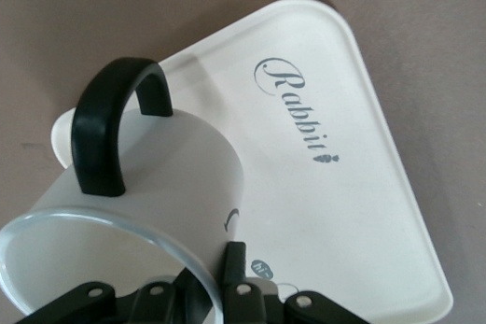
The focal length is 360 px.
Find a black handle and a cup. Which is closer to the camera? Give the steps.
Black handle: at (108, 129), depth ≈ 11.5 cm
Cup: at (166, 180), depth ≈ 13.9 cm
Compare the depths: 11.5 < 13.9
Closer: black handle
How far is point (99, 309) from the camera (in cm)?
10.6
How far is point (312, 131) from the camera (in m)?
0.240
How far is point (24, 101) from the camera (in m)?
0.257
